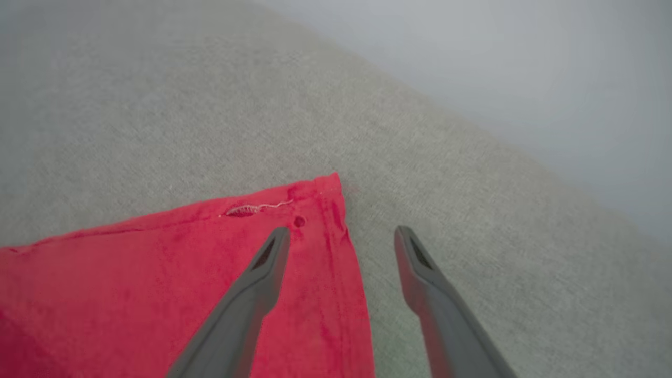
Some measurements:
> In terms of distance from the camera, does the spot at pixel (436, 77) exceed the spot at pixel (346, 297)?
yes
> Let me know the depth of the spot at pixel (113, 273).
16.7 centimeters
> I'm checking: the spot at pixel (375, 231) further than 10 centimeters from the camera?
yes
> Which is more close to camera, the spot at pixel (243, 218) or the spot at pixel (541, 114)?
the spot at pixel (243, 218)
